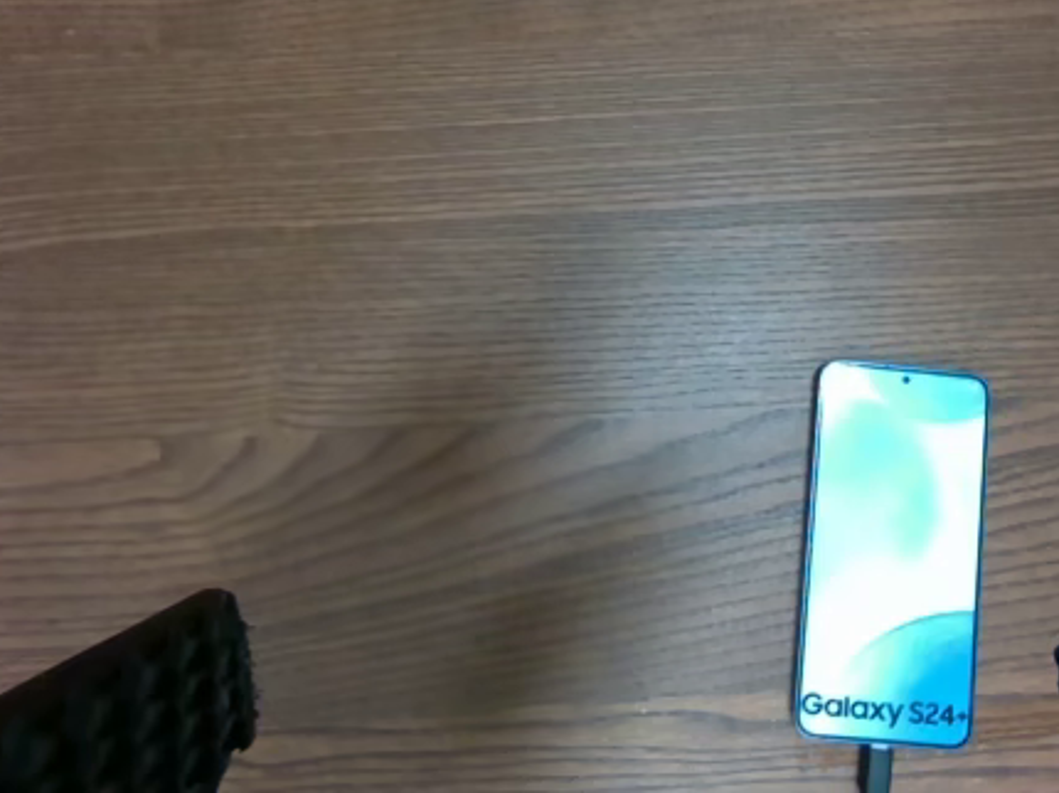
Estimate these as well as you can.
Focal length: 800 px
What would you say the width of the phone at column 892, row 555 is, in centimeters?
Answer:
7 cm
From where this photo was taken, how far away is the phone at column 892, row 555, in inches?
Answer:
13 in
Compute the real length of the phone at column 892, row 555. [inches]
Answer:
6 in
